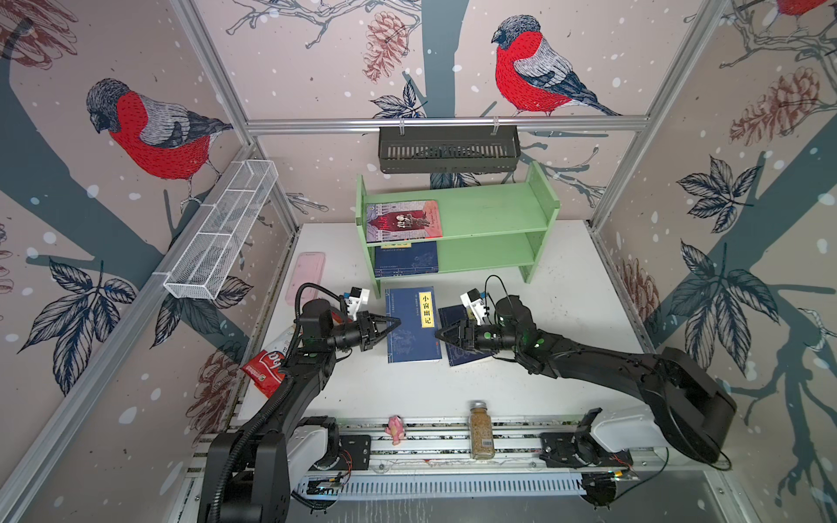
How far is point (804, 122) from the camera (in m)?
0.550
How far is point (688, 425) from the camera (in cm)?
41.8
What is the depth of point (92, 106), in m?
0.545
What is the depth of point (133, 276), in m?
0.636
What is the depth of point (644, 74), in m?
0.854
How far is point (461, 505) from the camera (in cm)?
68.5
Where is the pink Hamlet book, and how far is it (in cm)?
(387, 221), 84.2 cm
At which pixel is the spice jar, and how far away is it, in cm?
(481, 432), 72.7 cm
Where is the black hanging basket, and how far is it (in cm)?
(428, 149), 107.6 cm
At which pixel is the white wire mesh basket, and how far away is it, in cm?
(217, 236), 77.6 cm
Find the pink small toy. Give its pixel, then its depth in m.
(396, 428), 0.759 m
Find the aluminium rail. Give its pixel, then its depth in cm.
(431, 447), 76.4 cm
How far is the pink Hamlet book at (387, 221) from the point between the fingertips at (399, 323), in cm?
26.7
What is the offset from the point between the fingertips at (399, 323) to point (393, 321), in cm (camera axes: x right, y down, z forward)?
-1.2, -0.5, -1.0
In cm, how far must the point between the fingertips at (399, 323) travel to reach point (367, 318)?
8.8
